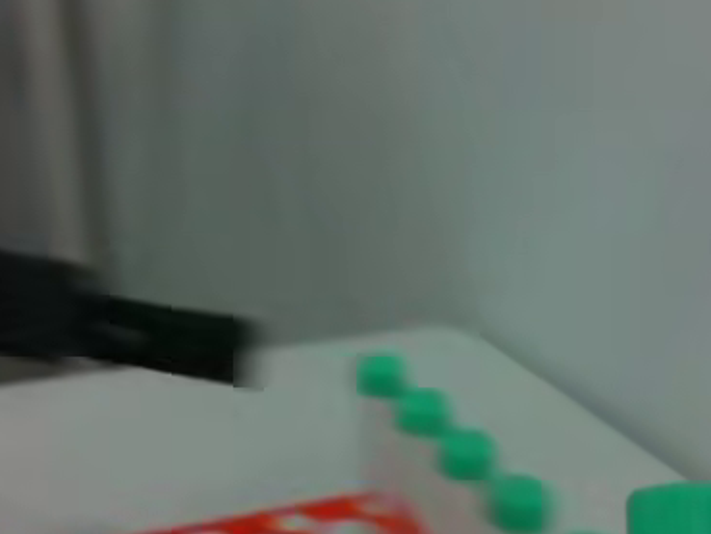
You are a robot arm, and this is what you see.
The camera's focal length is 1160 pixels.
Q: The surface at 442,95 is how far from the camera in cm? A rough figure will do. Just the number.
A: 82
Q: quick check: the surface at 157,509 or the surface at 51,407 closer to cam?
A: surface at 157,509
Q: How far back from the lens is the surface at 295,189 in cm? A rough figure will do. Just the number.
A: 103
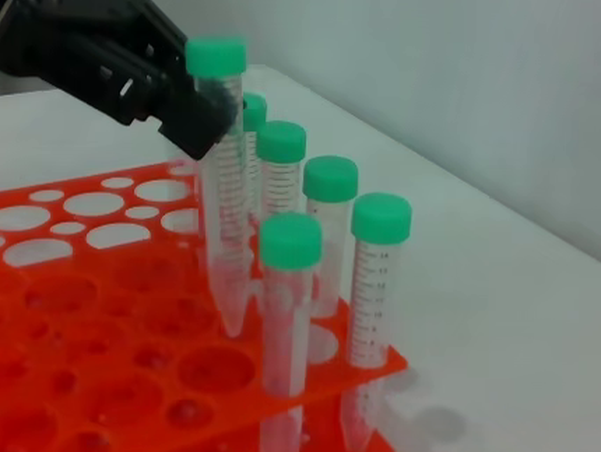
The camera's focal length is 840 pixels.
Q: The surface at 489,59 is how far from the camera in cm? A rough figure will do. Just the number.
A: 59
Q: quick check: the surface at 513,253 or the surface at 362,213 closer to cam?
A: surface at 362,213
Q: How far back from the lens is the surface at 345,42 in cm? A rough figure will do. Just the number.
A: 71
